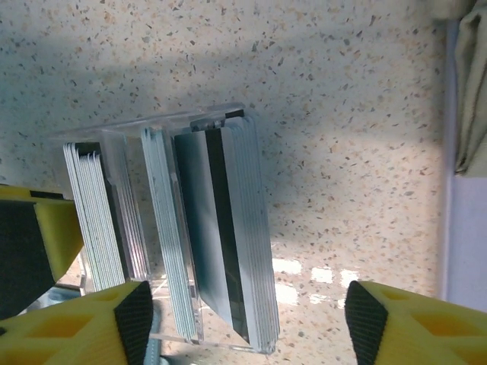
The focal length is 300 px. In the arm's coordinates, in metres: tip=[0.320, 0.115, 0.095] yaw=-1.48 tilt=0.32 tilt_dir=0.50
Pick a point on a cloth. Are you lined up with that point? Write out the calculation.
Cloth: pixel (470, 52)
Spot straight below the gripper: (255, 270)
Error right in the picture ~ 0.089 m
Error up in the picture ~ 0.083 m
Picture right, in the arm's axes = (cos(yaw), sin(yaw)) = (cos(-1.48), sin(-1.48)) = (0.091, -0.996)
Picture up, in the arm's axes = (-sin(yaw), cos(yaw)) = (0.996, 0.091)
Move = error right * picture right + error up * picture up = 0.089 * (0.091, -0.996) + 0.083 * (0.996, 0.091) = (0.091, -0.081) m
Target = tip + move = (0.320, 0.115) + (0.091, -0.081) = (0.411, 0.034) m
Distance to move = sqrt(0.091**2 + (-0.081)**2) = 0.122 m
Lined up (within 0.02 m)? 0.122 >= 0.02, so no
